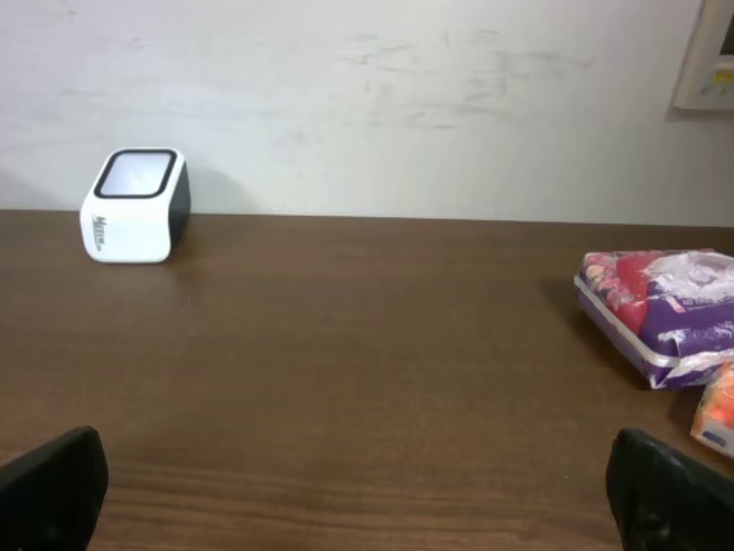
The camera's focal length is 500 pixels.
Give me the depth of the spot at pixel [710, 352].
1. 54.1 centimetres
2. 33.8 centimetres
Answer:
2. 33.8 centimetres
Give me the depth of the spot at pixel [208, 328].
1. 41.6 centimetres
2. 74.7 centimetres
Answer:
1. 41.6 centimetres
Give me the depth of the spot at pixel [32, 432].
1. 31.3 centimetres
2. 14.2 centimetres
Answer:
1. 31.3 centimetres
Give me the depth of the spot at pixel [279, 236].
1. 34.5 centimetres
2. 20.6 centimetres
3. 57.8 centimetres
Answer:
3. 57.8 centimetres
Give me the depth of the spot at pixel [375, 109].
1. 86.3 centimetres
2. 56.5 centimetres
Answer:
2. 56.5 centimetres
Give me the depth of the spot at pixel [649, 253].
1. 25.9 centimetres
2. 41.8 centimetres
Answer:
2. 41.8 centimetres
